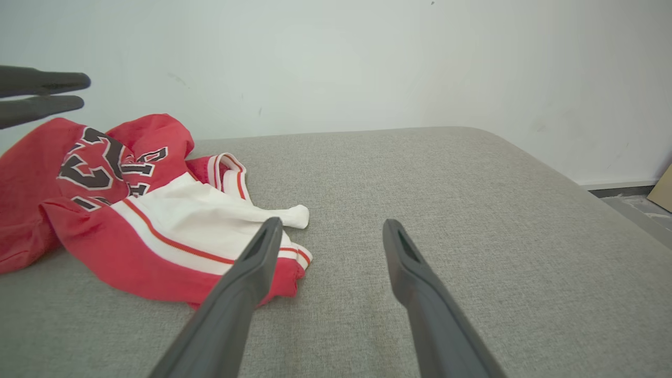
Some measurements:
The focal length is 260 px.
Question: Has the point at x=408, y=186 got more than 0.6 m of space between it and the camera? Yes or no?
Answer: No

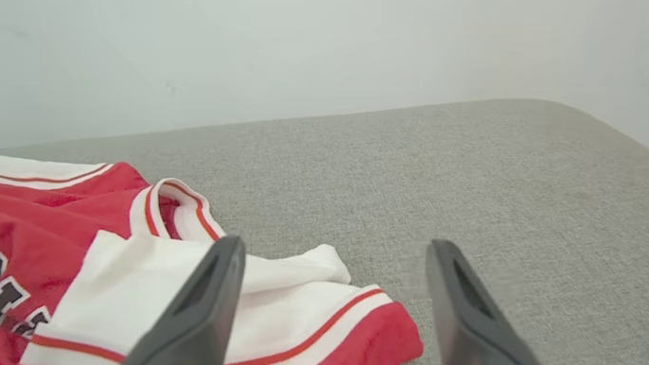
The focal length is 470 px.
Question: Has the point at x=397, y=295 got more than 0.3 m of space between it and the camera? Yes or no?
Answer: No

